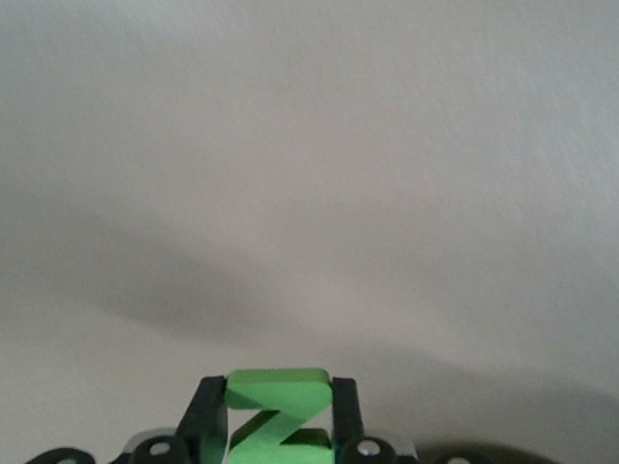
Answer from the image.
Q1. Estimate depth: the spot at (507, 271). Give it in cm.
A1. 22.2 cm

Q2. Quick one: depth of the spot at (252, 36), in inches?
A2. 7.9 in

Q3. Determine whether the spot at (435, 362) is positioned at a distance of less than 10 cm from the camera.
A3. Nope

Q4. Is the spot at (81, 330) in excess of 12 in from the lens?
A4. Nope

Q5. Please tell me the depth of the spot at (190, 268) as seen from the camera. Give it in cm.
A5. 22.5 cm

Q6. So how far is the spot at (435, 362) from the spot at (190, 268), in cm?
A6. 11.6 cm

